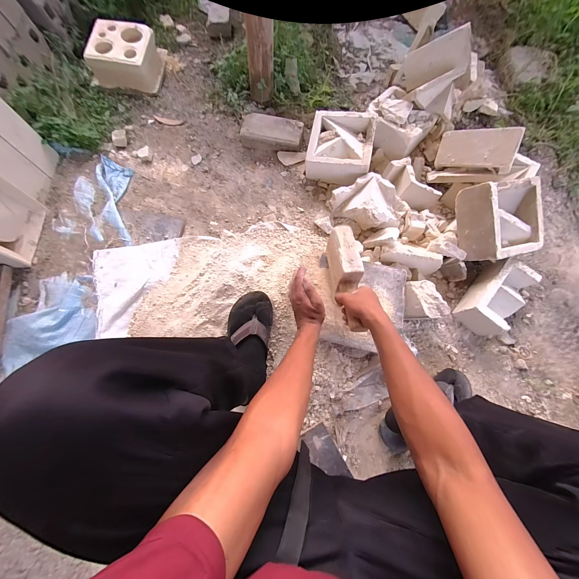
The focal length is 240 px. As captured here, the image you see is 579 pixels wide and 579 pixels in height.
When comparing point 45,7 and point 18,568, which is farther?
point 45,7

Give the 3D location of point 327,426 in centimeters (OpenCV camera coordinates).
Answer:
(9.8, 35.1, 62.7)

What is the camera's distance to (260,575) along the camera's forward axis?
0.226 m

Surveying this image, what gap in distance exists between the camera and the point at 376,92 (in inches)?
39.63

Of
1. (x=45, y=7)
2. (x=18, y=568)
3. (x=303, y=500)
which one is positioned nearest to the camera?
(x=303, y=500)

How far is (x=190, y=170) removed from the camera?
0.869m

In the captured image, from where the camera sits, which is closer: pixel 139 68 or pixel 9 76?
pixel 9 76

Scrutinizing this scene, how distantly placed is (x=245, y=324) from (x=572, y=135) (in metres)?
1.319

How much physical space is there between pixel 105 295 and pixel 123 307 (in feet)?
0.206

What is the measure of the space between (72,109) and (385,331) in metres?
1.276

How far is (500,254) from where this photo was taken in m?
0.637

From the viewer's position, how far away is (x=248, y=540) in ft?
0.763

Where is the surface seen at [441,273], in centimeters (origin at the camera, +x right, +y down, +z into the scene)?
(46.7, -4.8, 75.0)

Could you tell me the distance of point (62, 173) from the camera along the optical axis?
0.827 metres

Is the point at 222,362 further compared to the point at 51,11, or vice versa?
the point at 51,11

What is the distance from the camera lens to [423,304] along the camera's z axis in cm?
64.9

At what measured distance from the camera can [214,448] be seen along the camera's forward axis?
27.3 centimetres

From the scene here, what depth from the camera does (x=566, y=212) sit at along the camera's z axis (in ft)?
2.814

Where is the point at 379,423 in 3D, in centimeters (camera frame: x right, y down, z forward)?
(23.1, 34.2, 62.7)

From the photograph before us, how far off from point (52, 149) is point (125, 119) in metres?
0.276

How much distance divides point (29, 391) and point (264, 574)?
10.07 inches

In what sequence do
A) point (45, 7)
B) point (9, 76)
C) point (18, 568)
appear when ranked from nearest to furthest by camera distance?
point (18, 568) → point (9, 76) → point (45, 7)

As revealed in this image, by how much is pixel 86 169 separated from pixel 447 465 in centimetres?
120.8
